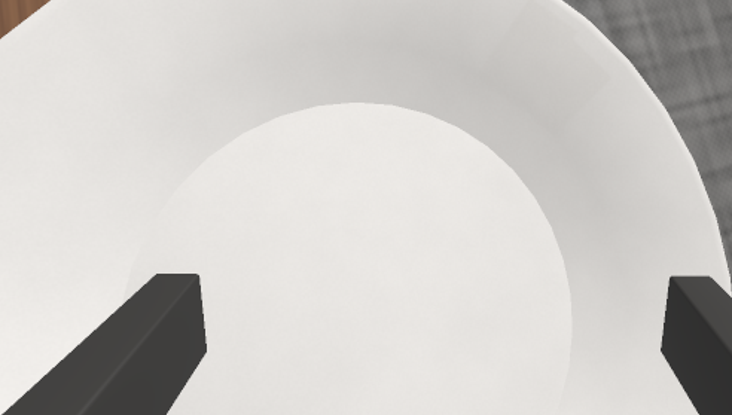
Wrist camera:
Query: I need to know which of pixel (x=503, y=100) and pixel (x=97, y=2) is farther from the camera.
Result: Pixel (x=503, y=100)
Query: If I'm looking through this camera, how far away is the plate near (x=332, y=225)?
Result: Approximately 19 cm
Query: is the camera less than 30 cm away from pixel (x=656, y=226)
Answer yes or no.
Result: Yes
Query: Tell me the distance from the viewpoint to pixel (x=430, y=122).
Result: Approximately 20 cm
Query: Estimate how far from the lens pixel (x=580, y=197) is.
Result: Approximately 20 cm
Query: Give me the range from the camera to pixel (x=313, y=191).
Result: Approximately 19 cm
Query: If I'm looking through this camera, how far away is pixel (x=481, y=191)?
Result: Approximately 20 cm
